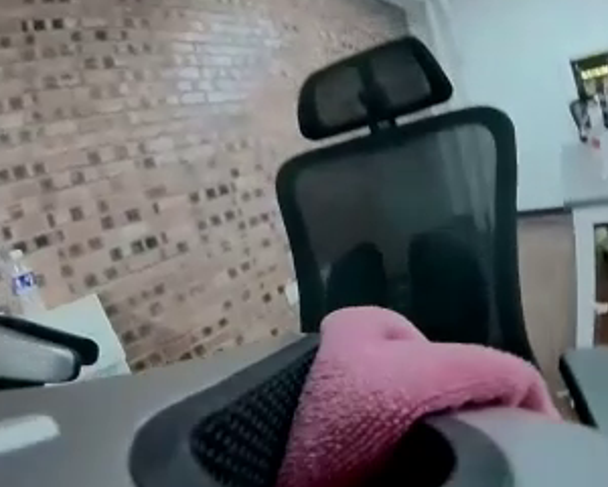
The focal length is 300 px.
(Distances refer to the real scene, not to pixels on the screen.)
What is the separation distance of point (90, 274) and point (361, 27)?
2307 mm

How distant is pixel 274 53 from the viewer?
1445mm

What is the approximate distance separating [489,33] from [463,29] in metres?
0.238

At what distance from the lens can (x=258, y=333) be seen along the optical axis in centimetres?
145.4

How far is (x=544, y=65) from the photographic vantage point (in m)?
1.722

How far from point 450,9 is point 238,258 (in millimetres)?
2659

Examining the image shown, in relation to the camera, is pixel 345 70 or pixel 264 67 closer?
pixel 345 70

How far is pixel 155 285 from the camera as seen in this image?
3.765 feet

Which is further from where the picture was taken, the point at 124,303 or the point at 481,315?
the point at 124,303

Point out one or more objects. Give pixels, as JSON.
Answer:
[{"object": "pink cloth", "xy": [392, 388]}]

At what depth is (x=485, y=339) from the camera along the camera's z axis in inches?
18.93

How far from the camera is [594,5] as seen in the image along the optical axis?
1.237 meters

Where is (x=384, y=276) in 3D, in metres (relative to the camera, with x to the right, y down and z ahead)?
(0.152, 0.067, 0.579)

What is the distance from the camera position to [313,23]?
1613mm

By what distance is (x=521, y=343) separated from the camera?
44.4cm

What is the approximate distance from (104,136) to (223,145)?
1.645 feet

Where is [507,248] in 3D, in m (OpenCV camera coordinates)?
(0.343, 0.019, 0.457)

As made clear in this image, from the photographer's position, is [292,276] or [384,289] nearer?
[384,289]
